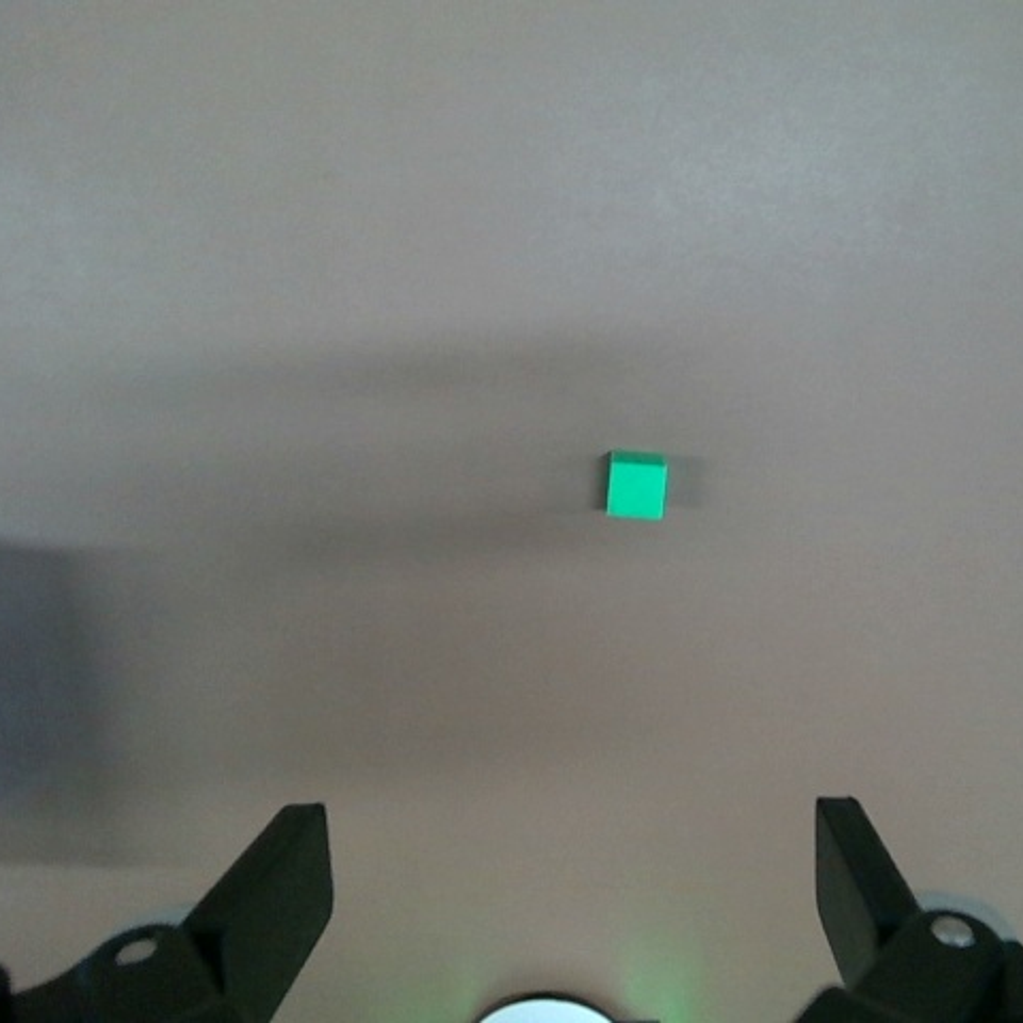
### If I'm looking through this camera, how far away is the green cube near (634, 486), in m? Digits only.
0.517

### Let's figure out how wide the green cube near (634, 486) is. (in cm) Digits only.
3.7

